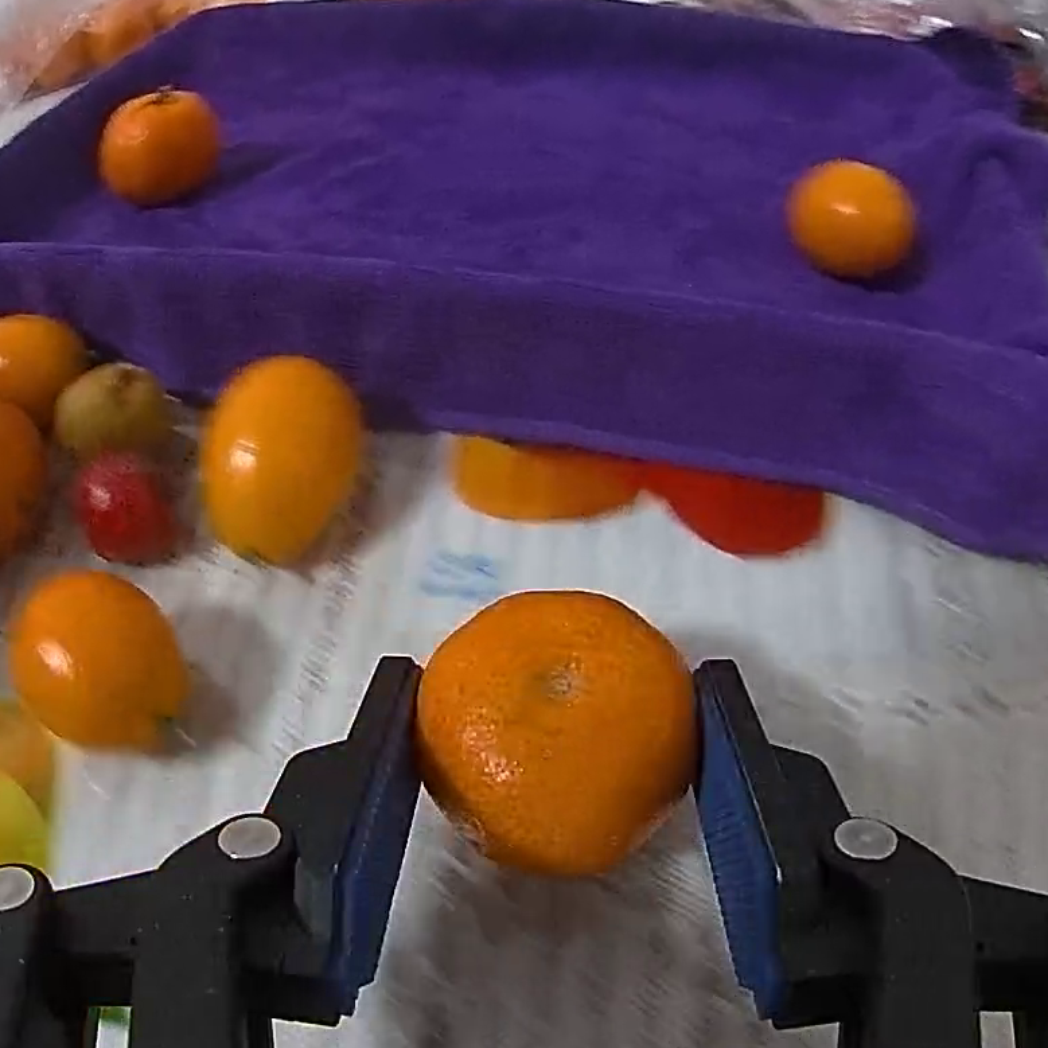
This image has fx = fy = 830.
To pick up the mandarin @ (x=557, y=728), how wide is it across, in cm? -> 3.6 cm.
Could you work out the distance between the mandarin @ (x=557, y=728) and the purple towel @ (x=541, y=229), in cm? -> 17.0 cm.
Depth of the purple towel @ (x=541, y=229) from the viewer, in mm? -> 234 mm.
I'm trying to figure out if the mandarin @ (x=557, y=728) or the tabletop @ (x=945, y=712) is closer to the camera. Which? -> The mandarin.
